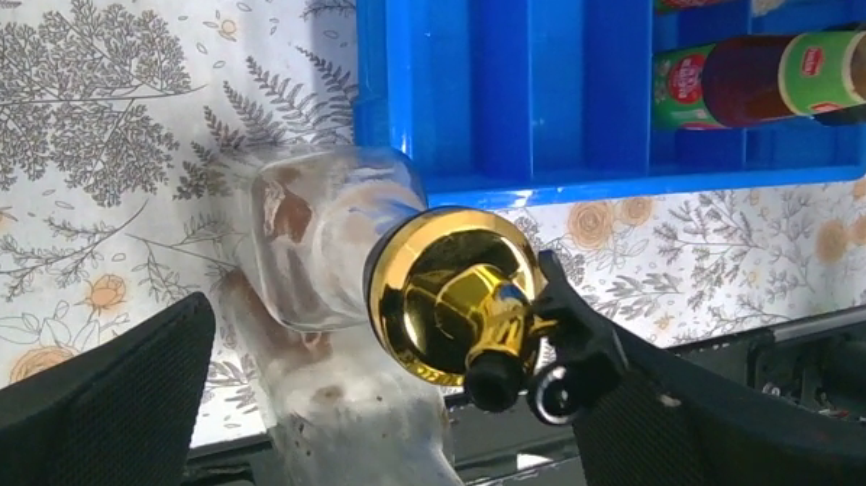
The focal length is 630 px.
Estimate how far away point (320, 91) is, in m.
0.37
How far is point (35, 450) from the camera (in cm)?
7.4
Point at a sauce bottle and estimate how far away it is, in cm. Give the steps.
Location: (746, 81)
Edges: (807, 33), (816, 115)
Span in the image = √((816 - 807)² + (115 - 33)²) = 82 px
Actual span ≈ 4.1 cm
Depth = focal length · actual span / span in the image = 630 · 4.1 / 82 = 31.5 cm
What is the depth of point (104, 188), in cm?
33.3
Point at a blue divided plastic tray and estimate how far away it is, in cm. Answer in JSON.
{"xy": [511, 32], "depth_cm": 35.4}
